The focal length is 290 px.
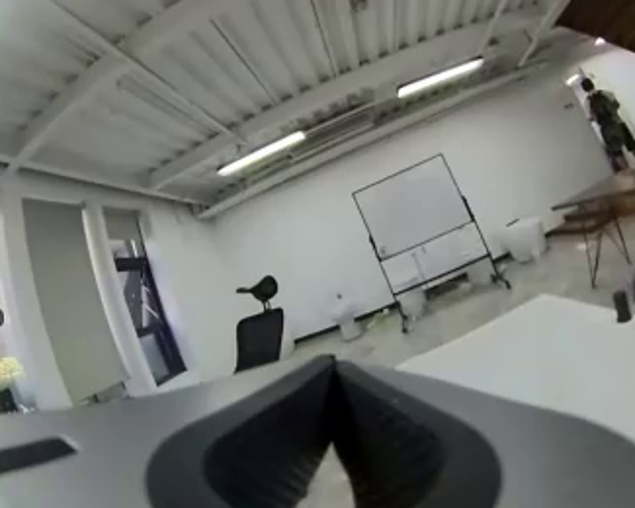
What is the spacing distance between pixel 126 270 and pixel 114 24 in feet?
9.343

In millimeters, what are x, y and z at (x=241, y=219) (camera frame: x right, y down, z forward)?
(-1236, -537, 4676)

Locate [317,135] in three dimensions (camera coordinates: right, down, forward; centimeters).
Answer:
(-1.1, -164.4, 388.5)

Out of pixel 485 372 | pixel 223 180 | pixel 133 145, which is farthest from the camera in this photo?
pixel 223 180

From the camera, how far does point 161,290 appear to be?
3.601 meters

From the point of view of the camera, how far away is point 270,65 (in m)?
2.390

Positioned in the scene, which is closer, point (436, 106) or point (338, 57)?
point (338, 57)

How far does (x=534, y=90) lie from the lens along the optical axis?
360.3 centimetres

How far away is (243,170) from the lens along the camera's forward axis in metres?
4.287

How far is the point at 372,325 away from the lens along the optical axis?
4.089 metres

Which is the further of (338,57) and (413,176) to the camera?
(413,176)

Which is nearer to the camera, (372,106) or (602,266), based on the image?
(602,266)

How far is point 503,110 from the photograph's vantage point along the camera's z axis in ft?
12.345

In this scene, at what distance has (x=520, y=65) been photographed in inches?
132.28

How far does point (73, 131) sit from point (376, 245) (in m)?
3.357

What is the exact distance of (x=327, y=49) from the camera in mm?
2426

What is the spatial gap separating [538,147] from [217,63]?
4585 millimetres

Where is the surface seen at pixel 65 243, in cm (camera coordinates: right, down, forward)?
(-252.8, -3.3, 248.2)

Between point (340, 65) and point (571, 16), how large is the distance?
329.7cm

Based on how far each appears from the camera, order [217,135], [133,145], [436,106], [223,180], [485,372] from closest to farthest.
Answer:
[485,372] < [133,145] < [217,135] < [436,106] < [223,180]

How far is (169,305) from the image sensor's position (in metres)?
3.584

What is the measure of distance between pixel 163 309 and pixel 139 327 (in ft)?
1.203

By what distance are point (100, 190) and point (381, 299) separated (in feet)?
12.985
